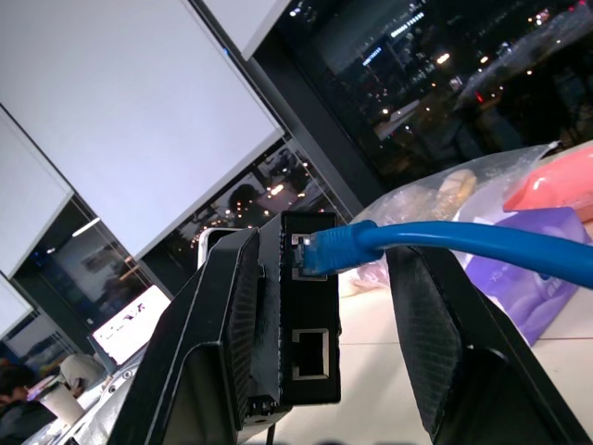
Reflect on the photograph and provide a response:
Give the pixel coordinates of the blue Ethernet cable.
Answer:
(463,242)

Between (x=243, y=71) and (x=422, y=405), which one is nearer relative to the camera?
(x=422, y=405)

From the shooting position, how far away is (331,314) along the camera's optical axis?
0.101 meters

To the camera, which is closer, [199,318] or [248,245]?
[199,318]

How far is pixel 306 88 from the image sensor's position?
41.24 inches

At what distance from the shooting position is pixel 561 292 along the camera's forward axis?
295 millimetres

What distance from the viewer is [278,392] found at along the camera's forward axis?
9.4 centimetres

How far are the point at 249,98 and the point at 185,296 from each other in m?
1.032

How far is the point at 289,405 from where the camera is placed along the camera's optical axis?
0.094 m

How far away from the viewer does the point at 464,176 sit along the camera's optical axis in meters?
0.527

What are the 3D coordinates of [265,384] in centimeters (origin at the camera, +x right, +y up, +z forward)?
(-0.7, -4.5, 10.1)

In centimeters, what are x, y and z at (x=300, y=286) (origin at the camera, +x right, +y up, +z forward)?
(0.2, -1.8, 10.1)

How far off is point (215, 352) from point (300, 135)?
3.290 ft

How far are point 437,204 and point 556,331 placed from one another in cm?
27.1

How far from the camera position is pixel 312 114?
1.037m

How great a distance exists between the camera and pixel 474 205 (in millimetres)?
432

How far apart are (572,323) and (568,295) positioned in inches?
1.10

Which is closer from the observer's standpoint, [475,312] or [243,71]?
[475,312]
